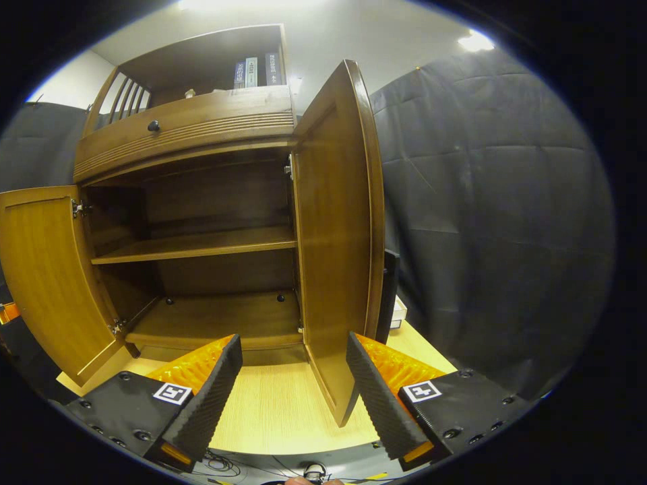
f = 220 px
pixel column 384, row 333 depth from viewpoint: 183 mm
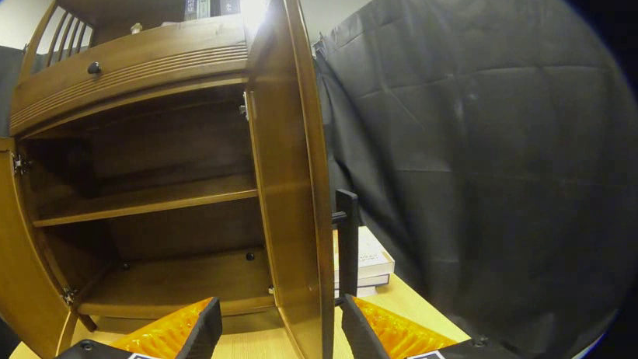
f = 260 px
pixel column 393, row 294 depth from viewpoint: 571 mm
